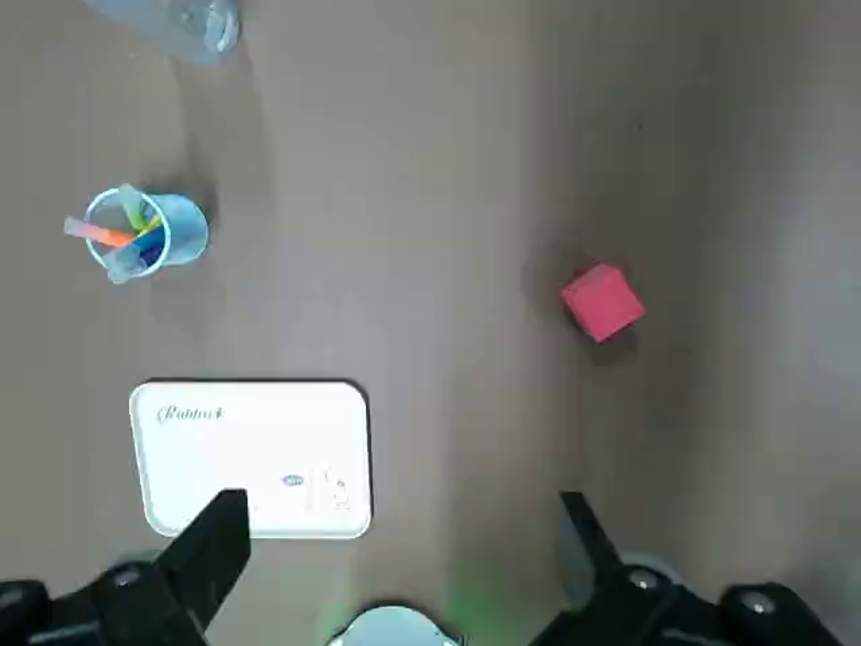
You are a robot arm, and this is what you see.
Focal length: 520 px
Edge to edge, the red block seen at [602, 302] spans 2.5 inches.
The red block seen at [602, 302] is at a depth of 22.1 inches.
